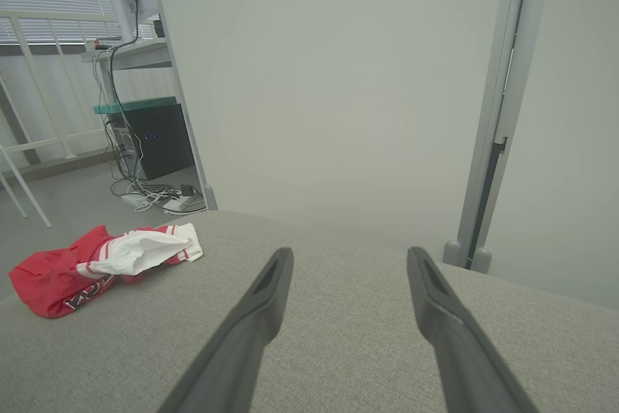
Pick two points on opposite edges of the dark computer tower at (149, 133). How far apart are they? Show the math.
True span ~ 47.3 cm
Opposite edges: (144, 108), (160, 176)
Apparent span = sqrt((160 - 144)**2 + (176 - 108)**2) = 70 px
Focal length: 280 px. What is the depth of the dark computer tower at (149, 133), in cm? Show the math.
Distance from the camera = focal length * true span / apparent span = 280 * 47.3 / 70 = 189.2 cm
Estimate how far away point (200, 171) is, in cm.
113.6
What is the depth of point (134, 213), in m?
1.578
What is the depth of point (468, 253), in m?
0.733
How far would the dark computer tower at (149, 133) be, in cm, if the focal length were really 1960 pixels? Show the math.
Distance from the camera = focal length * true span / apparent span = 1960 * 47.3 / 70 = 1324.4 cm
